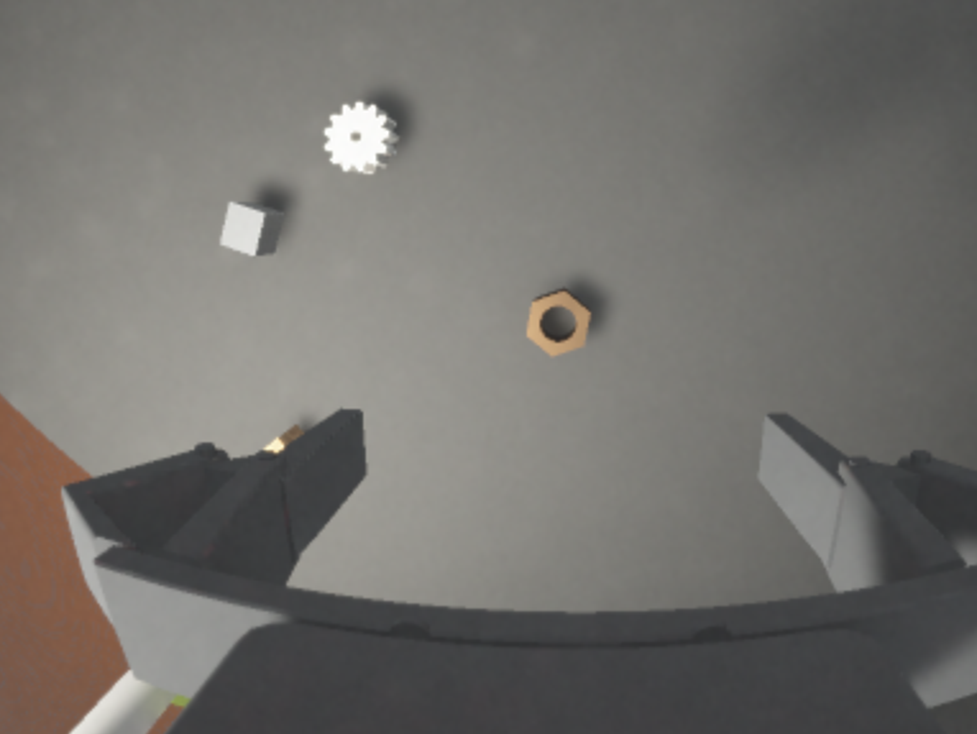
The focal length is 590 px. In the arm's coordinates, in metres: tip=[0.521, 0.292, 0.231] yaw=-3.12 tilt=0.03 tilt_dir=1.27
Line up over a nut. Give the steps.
Nut: at (558, 341)
Going straight down, the gripper lands at: (567, 322)
Offset right in the image ≈ -0.004 m
Offset up in the image ≈ -0.008 m
Image right, in the arm's axes = (cos(yaw), sin(yaw)) = (cos(-3.12), sin(-3.12)) = (-1.000, -0.022)
Image up, in the arm's axes = (-sin(yaw), cos(yaw)) = (0.022, -1.000)
Move = offset right · image right + offset up · image up = -0.004 · (-1.000, -0.022) + (-0.008) · (0.022, -1.000) = (0.004, 0.008) m
New position = tip + move = (0.521, 0.292) + (0.004, 0.008) = (0.525, 0.300) m
Distance to move = √(0.004² + 0.008²) = 0.009 m
Lined up already (within 0.02 m)? 0.009 < 0.02, so yes
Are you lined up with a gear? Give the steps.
Gear: at (372, 141)
Going straight down, the gripper lands at: (567, 322)
Offset right in the image ≈ -0.107 m
Offset up in the image ≈ 0.102 m
Image right, in the arm's axes = (cos(yaw), sin(yaw)) = (cos(-3.12), sin(-3.12)) = (-1.000, -0.022)
Image up, in the arm's axes = (-sin(yaw), cos(yaw)) = (0.022, -1.000)
Move = offset right · image right + offset up · image up = -0.107 · (-1.000, -0.022) + 0.102 · (0.022, -1.000) = (0.109, -0.100) m
New position = tip + move = (0.521, 0.292) + (0.109, -0.100) = (0.630, 0.192) m
Distance to move = √(0.109² + (-0.100)²) = 0.148 m
Lined up (within 0.02 m)? 0.148 ≥ 0.02, so no
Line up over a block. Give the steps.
Block: at (251, 228)
Going straight down, the gripper lands at: (567, 322)
Offset right in the image ≈ -0.182 m
Offset up in the image ≈ 0.056 m
Image right, in the arm's axes = (cos(yaw), sin(yaw)) = (cos(-3.12), sin(-3.12)) = (-1.000, -0.022)
Image up, in the arm's axes = (-sin(yaw), cos(yaw)) = (0.022, -1.000)
Move = offset right · image right + offset up · image up = -0.182 · (-1.000, -0.022) + 0.056 · (0.022, -1.000) = (0.183, -0.052) m
New position = tip + move = (0.521, 0.292) + (0.183, -0.052) = (0.704, 0.240) m
Distance to move = √(0.183² + (-0.052)²) = 0.190 m
Lined up already (within 0.02 m)? 0.190 ≥ 0.02, so no
